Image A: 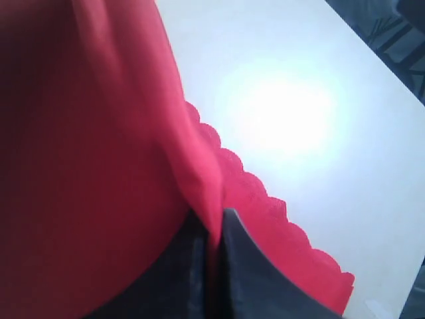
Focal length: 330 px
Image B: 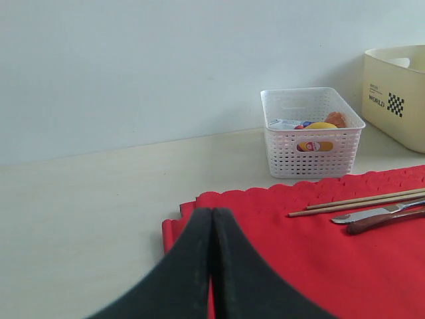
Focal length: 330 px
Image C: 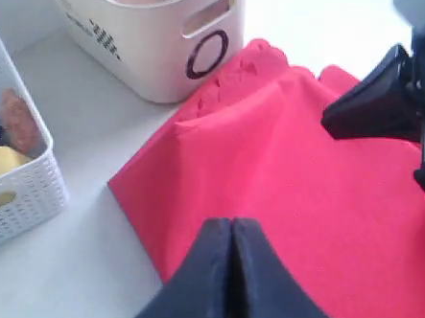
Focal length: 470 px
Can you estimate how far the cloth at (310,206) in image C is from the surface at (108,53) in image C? 11.6 inches
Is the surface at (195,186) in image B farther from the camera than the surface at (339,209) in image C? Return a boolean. True
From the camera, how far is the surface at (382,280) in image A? 15.0 inches
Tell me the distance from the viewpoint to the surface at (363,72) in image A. 22.0 inches
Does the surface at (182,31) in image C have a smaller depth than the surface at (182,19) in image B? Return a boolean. True
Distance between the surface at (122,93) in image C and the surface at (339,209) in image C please 11.7 inches
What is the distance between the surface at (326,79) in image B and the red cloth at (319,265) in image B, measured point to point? 19.1 inches
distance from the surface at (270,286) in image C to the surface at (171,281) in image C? 0.7 inches
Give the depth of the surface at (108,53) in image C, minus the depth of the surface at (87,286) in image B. 7.6 inches
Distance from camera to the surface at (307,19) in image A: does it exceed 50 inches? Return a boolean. False
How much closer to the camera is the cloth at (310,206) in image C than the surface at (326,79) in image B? 10.3 inches
